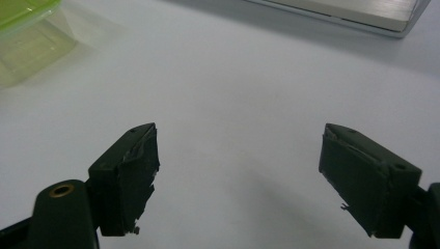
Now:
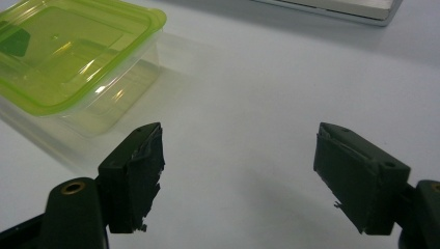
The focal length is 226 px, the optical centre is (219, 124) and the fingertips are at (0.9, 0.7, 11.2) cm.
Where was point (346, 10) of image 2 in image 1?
[359, 20]
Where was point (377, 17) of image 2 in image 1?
[393, 28]
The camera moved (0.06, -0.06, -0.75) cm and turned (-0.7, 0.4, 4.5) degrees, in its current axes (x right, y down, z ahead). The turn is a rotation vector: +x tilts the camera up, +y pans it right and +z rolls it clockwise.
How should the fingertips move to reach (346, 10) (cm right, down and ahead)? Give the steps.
Match in image 1: (359, 20)
Lens distortion: small
With the camera's turn undone = (359, 20) rotated by (0.7, -0.4, -4.5) degrees = (349, 6)
Disparity in y = 6 - 10 = -4 px, too small to triangulate
Depth ≈ 20.8 cm
Right of the camera = (x - centre x) × depth / focal length = (346 - 219) × 20.8 / 226 = 11.7 cm
Down from the camera = (y - centre y) × depth / focal length = (10 - 124) × 20.8 / 226 = -10.5 cm
From the fingertips = (right, down, depth) - fingertips = (11.7, -10.5, 20.8) - (0.9, 0.7, 11.2) = (10.8, -11.2, 9.6) cm
Between the fingers? no
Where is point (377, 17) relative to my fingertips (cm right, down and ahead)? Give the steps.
Match in image 1: (393, 28)
Lens distortion: small
With the camera's turn undone = (393, 28) rotated by (0.7, -0.4, -4.5) degrees = (383, 12)
Disparity in x = 383 - 377 = 6 px, too small to triangulate
Depth ≈ 19.8 cm
Right of the camera = (x - centre x) × depth / focal length = (377 - 219) × 19.8 / 226 = 13.8 cm
Down from the camera = (y - centre y) × depth / focal length = (17 - 124) × 19.8 / 226 = -9.4 cm
From the fingertips = (right, down, depth) - fingertips = (13.8, -9.4, 19.8) - (0.9, 0.7, 11.2) = (12.9, -10.1, 8.6) cm
Between the fingers? no
